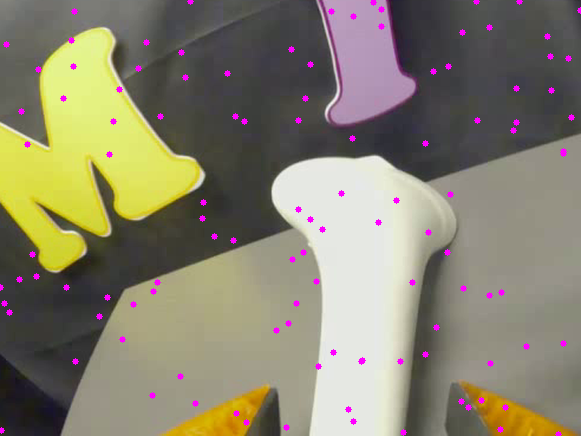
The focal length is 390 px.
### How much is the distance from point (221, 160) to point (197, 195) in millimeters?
roughly 66 mm

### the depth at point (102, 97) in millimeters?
roughly 436 mm

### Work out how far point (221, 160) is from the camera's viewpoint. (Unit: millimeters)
roughly 527 mm

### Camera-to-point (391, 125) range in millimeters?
roughly 576 mm

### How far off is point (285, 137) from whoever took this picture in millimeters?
roughly 541 mm

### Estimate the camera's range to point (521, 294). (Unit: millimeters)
roughly 176 mm

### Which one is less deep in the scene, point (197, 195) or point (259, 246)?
point (259, 246)

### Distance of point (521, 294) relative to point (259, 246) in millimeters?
roughly 238 mm

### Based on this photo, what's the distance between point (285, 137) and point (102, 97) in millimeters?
roughly 265 mm

